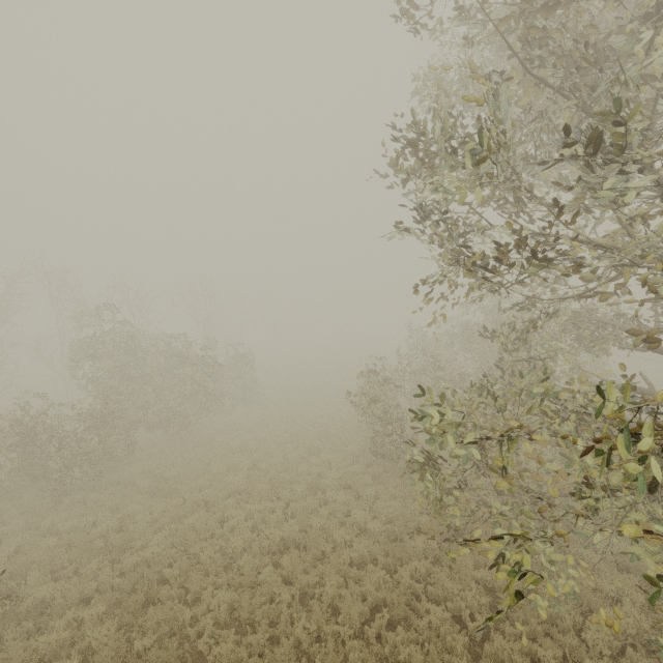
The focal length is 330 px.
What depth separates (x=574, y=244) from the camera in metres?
3.63

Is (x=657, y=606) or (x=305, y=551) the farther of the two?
(x=305, y=551)

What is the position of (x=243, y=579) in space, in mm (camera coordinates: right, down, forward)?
(-2325, 6590, 8805)

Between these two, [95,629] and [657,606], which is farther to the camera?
[95,629]

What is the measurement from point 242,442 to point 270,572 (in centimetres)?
948

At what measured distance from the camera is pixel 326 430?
64.6 ft

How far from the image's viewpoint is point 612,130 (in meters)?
4.12

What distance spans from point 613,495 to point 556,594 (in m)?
2.37

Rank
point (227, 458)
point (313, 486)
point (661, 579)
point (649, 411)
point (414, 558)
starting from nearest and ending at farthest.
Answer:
point (661, 579), point (649, 411), point (414, 558), point (313, 486), point (227, 458)

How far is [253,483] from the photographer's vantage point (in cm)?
1336

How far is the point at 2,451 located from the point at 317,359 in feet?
103

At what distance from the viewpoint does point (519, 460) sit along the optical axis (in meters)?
8.04

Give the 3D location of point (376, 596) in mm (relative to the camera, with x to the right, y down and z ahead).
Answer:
(1124, 6600, 8266)

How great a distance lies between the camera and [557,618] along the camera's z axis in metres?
7.48

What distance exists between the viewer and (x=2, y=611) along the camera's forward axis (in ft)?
24.2

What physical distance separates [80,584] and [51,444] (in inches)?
276

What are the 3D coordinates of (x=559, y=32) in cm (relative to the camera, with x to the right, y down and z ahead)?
(301, -394, 437)

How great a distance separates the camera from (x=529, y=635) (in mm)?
7258

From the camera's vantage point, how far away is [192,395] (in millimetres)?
18750

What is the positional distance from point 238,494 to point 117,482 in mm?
6161

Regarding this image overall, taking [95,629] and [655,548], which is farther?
[95,629]

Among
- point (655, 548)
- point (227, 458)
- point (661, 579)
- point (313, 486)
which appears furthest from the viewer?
point (227, 458)

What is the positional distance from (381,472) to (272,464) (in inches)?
199
